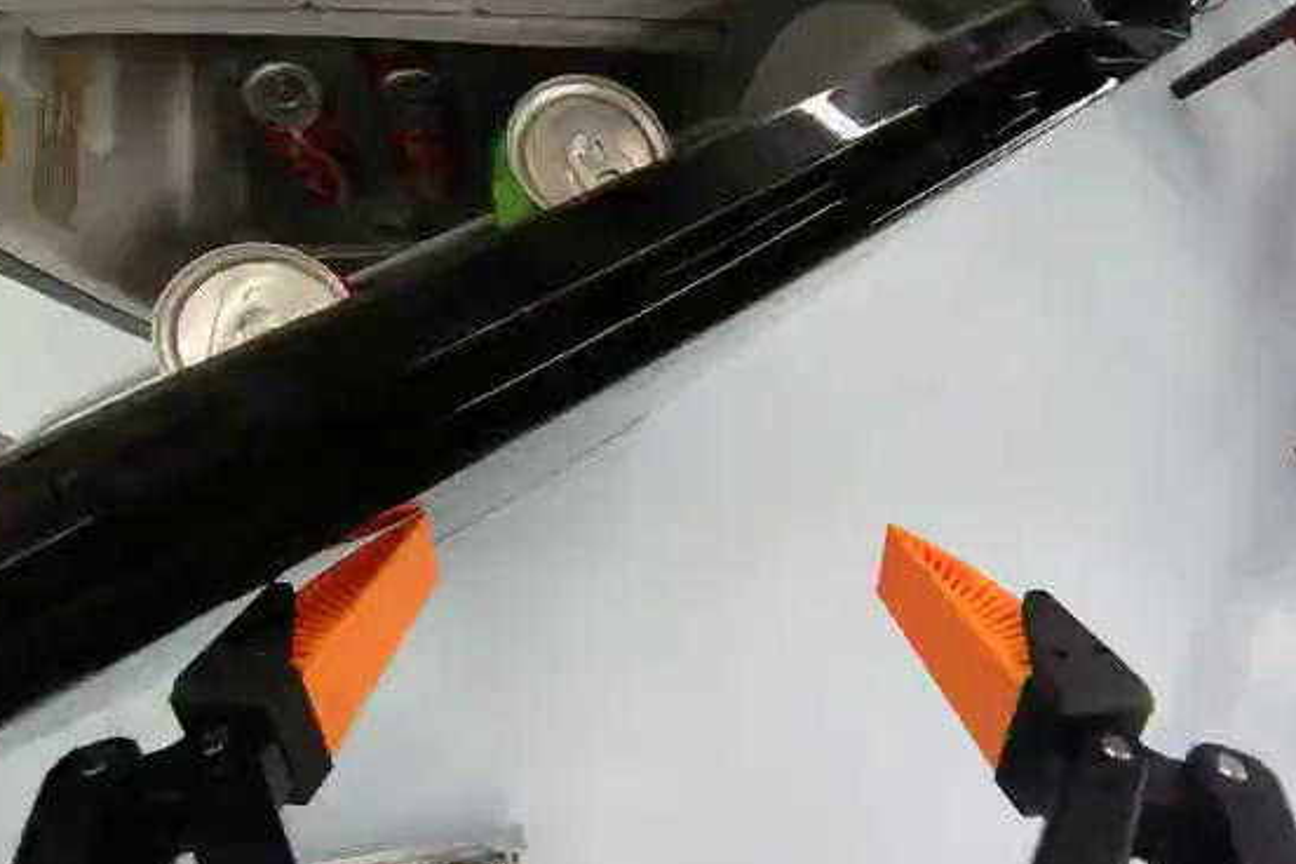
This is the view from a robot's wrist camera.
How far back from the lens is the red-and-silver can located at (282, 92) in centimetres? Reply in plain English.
39.0 centimeters or so.
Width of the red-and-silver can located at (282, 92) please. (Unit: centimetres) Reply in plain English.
4.7 centimeters
